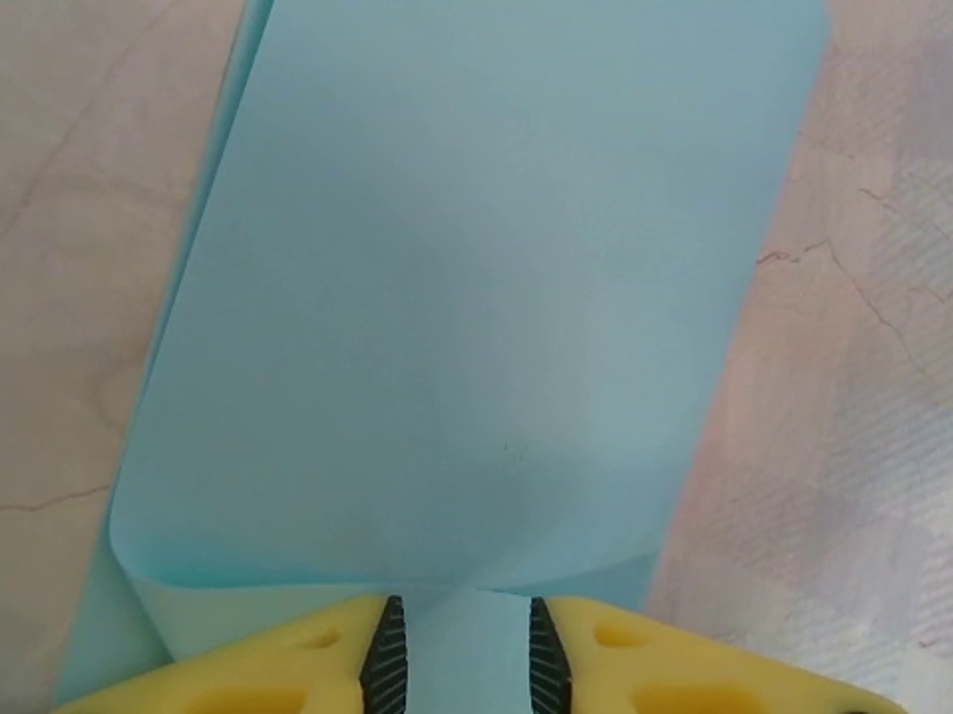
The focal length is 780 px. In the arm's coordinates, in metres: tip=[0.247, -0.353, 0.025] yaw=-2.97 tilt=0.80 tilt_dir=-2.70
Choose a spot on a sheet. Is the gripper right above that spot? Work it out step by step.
Sheet: pixel (490, 261)
Spot straight below the gripper: (424, 611)
Gap right in the picture ≈ 0.010 m
Gap up in the picture ≈ 0.043 m
Picture right, in the arm's axes = (cos(yaw), sin(yaw)) = (cos(-2.97), sin(-2.97)) = (-0.985, -0.171)
Picture up, in the arm's axes = (-sin(yaw), cos(yaw)) = (0.171, -0.985)
Move = gap right · picture right + gap up · picture up = 0.010 · (-0.985, -0.171) + 0.043 · (0.171, -0.985) = (-0.002, -0.044) m
Target = tip + move = (0.247, -0.353) + (-0.002, -0.044) = (0.245, -0.397) m
Length of the move = √((-0.002)² + (-0.044)²) = 0.044 m
Lined up (within 0.02 m)? 0.044 ≥ 0.02, so no
